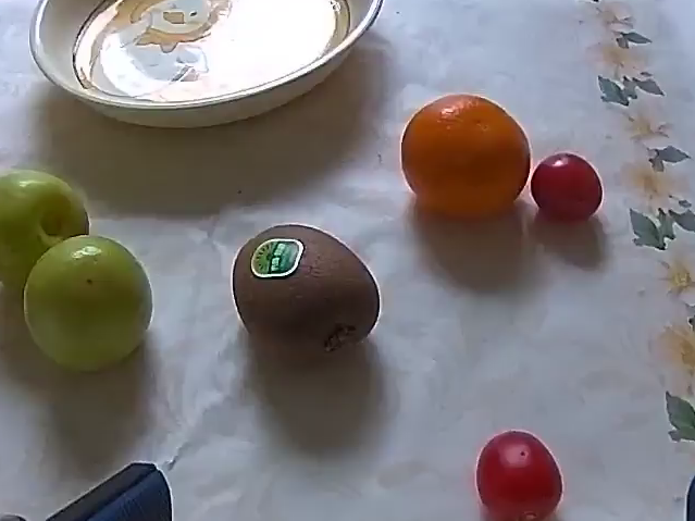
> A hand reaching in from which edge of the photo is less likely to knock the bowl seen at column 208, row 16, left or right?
right
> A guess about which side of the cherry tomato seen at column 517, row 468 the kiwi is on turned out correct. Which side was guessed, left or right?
left
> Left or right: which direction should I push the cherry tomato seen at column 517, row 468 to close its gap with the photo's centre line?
left
